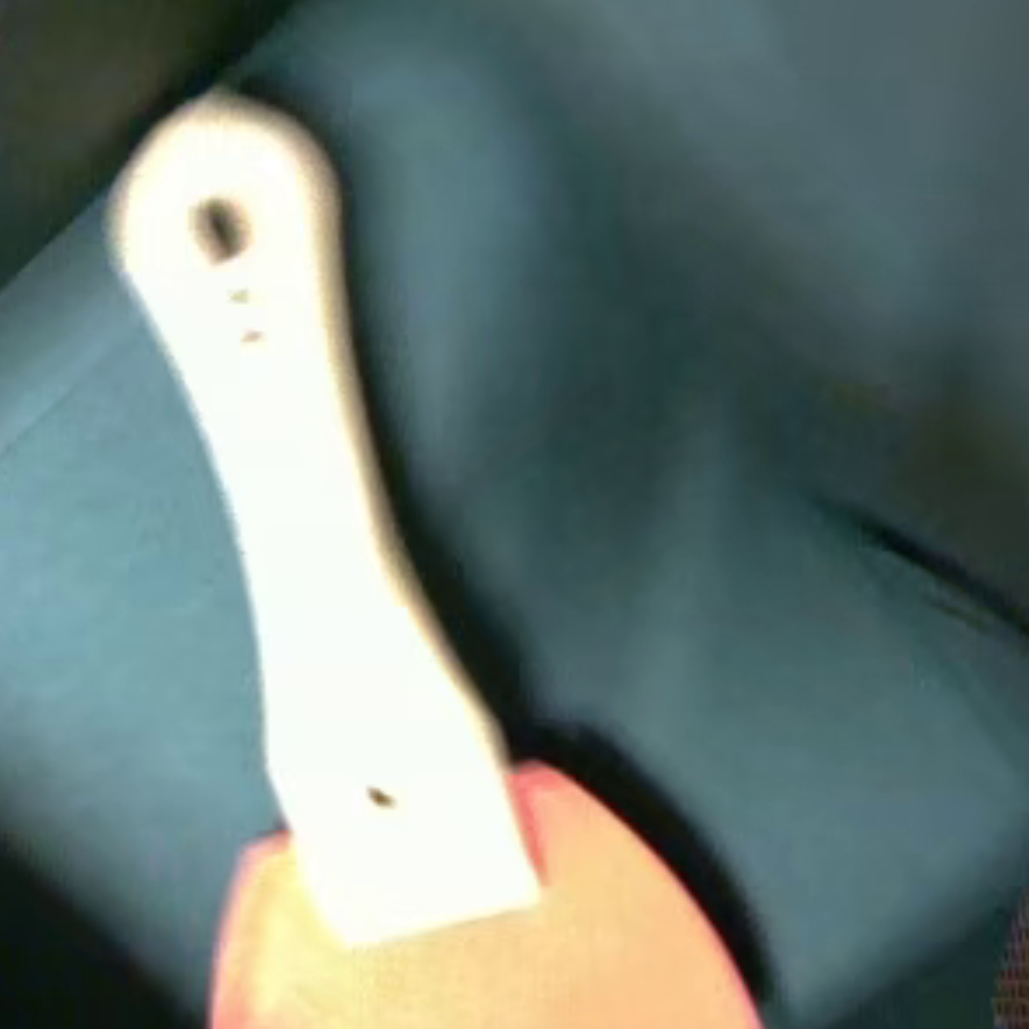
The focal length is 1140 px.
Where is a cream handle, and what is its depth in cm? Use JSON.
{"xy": [381, 741], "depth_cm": 18.3}
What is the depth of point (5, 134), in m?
0.125
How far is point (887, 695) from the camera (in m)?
0.207
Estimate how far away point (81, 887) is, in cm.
20.6
